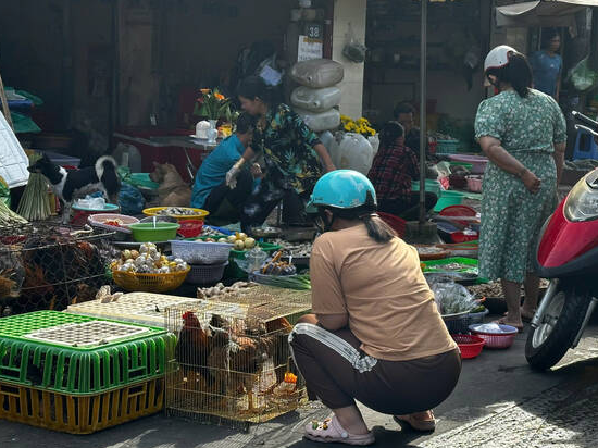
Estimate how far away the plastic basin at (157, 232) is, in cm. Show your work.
Opposite edges: (131, 232), (177, 230)
Physical size ≈ 34.5 cm
Apparent size = √((177 - 131)² + (232 - 230)²) = 46 px
Focal length ≈ 1070 px
Distance = focal length × physical size / apparent size = 1070 × 34.5 / 46 = 802.5 cm
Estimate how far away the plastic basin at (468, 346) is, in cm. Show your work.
Opposite edges: (454, 341), (484, 341)
Physical size ≈ 18.0 cm
Apparent size = 484 - 454 = 30 px
Distance = focal length × physical size / apparent size = 1070 × 18.0 / 30 = 642.0 cm
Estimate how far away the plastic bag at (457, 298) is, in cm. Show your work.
Opposite edges: (434, 299), (476, 299)
Physical size ≈ 26.0 cm
Apparent size = 476 - 434 = 42 px
Distance = focal length × physical size / apparent size = 1070 × 26.0 / 42 = 662.4 cm
